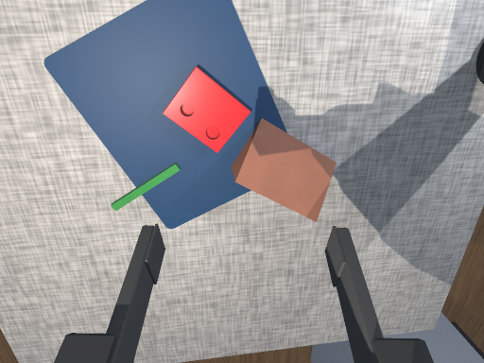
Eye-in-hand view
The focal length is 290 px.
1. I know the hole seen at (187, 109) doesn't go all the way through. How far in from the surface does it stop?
1.0 centimeters
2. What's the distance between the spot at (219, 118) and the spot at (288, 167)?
11.5 centimeters
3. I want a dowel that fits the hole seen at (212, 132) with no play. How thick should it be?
1.8 centimeters
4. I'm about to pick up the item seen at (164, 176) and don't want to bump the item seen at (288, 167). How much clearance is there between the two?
7.1 centimeters
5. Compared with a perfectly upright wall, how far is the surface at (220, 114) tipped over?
90°
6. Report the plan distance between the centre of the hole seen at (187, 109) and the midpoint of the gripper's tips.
3.6 centimeters
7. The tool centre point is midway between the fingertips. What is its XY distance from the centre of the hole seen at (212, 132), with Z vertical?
2.5 centimeters
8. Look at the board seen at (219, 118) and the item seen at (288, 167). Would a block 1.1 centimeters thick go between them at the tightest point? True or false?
True
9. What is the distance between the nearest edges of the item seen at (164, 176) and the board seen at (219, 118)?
4.8 centimeters
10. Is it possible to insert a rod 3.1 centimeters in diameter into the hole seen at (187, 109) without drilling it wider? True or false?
False
